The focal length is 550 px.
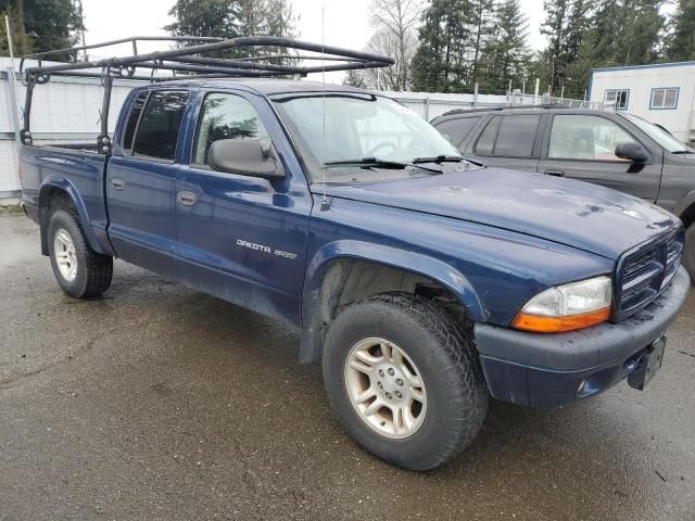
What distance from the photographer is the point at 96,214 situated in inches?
178

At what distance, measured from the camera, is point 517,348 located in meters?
2.22

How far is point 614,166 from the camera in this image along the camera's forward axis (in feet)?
19.2

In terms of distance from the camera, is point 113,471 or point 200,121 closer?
point 113,471

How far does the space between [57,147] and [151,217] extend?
77.8 inches

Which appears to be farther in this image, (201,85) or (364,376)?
(201,85)

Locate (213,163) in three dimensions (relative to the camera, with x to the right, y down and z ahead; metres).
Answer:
(-0.73, -0.53, 3.02)

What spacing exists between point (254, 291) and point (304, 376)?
2.48ft

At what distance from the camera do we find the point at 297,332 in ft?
14.7

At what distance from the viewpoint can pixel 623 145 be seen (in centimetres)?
561

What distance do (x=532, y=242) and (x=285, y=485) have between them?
1.57 metres

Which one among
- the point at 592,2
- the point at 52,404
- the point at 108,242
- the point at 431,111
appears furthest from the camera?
the point at 592,2

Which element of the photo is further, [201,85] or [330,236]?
[201,85]

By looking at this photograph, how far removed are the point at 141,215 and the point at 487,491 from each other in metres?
2.95

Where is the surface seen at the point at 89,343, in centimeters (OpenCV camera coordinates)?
(-193, 62, 415)

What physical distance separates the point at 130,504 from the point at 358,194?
70.1 inches

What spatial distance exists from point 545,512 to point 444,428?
0.57 m

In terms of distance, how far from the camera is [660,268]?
8.95 feet

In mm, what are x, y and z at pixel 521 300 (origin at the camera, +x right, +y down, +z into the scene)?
(695, 158, 2207)

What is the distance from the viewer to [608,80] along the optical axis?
28312mm

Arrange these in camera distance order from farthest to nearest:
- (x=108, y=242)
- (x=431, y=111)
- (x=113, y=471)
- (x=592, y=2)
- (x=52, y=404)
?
(x=592, y=2) → (x=431, y=111) → (x=108, y=242) → (x=52, y=404) → (x=113, y=471)

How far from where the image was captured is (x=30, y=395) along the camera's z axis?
133 inches

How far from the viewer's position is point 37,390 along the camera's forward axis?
136 inches
